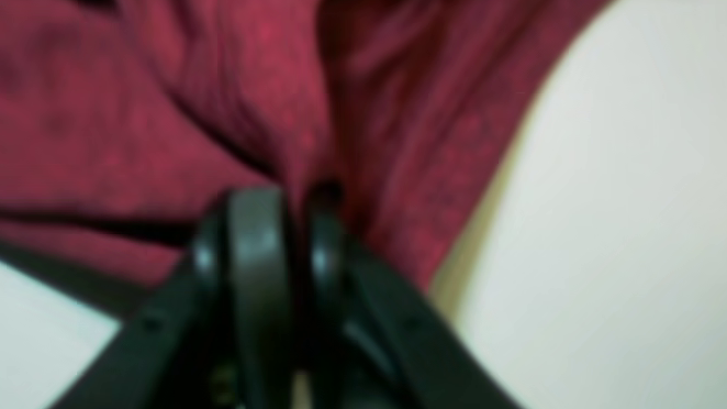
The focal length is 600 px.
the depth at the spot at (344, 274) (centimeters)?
9.6 centimeters
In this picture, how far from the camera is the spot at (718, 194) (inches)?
7.4 inches
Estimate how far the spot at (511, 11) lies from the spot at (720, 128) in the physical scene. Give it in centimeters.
7.4 centimeters
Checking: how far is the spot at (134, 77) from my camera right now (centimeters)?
14.0 centimeters
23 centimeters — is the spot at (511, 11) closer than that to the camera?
yes
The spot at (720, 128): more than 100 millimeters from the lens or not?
yes
